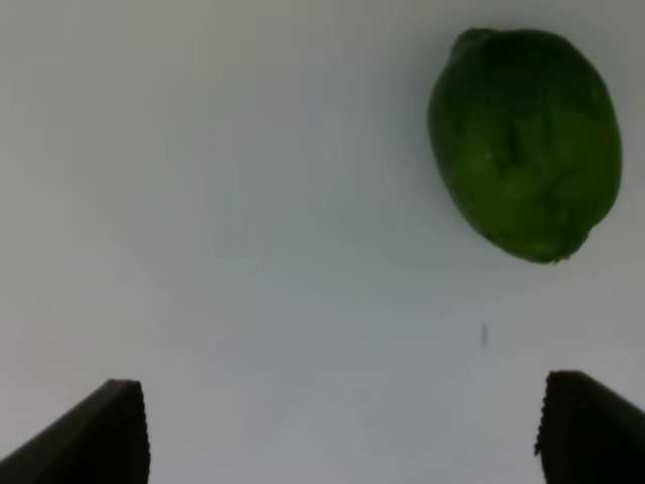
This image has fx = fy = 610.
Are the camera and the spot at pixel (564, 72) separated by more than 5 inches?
Yes

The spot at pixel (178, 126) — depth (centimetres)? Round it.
I'd estimate 25 centimetres.

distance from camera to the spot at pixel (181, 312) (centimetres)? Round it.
I'd say 26 centimetres.

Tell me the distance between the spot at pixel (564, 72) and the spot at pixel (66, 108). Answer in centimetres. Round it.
Around 20 centimetres, point to point.

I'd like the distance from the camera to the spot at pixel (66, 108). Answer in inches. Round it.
Somewhere near 10 inches.

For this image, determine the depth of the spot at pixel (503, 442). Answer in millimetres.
I'd say 250 millimetres.

